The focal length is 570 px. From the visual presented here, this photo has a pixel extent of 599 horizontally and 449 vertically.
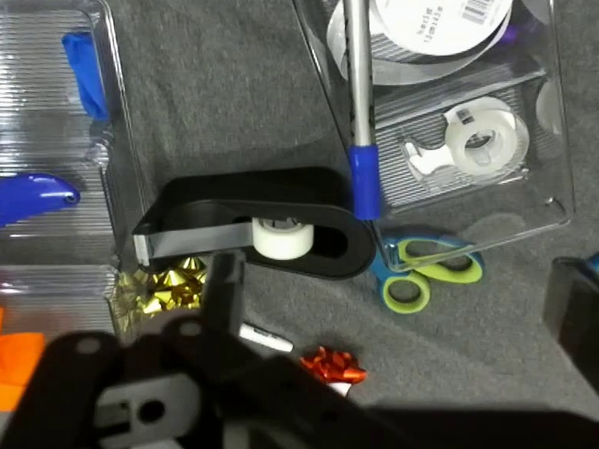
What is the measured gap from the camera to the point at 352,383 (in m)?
0.554

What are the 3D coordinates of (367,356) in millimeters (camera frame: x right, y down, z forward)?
(63, 124, 535)

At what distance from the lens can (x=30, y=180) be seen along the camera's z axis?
36.7 cm

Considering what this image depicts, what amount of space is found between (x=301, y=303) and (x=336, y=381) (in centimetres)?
8.7

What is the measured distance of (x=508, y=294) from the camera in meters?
0.488

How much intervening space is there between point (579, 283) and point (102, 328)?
336 millimetres

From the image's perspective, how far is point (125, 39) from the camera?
14.10 inches

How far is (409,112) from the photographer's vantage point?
386 mm

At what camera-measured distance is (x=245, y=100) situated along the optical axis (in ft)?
1.268

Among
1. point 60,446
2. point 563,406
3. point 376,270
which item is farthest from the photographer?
point 563,406

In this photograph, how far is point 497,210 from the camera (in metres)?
0.437

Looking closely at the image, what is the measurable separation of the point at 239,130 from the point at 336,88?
7.5cm

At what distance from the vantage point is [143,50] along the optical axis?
363mm

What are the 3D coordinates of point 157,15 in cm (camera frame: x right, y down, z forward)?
(-8.8, -12.9, 35.0)

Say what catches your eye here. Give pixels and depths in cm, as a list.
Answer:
- blue marker (360,80): 34.9 cm
- back container (482,207): 43.6 cm
- tape dispenser (244,207): 38.4 cm
- spool (445,13): 32.9 cm

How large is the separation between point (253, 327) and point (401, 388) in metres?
0.164

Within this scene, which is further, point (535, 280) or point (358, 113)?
point (535, 280)

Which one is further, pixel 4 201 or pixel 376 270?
pixel 376 270
